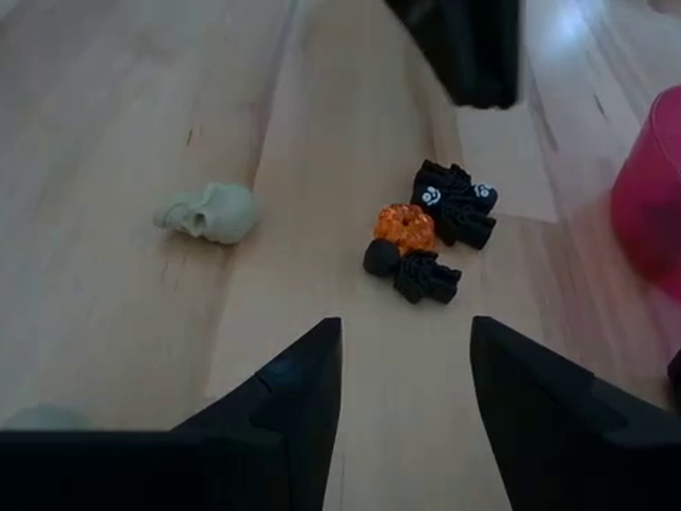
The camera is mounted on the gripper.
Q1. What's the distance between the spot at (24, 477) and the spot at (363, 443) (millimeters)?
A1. About 109 mm, straight-line.

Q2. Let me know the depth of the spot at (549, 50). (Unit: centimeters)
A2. About 30 cm from the camera.

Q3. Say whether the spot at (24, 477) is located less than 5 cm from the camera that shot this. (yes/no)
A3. yes

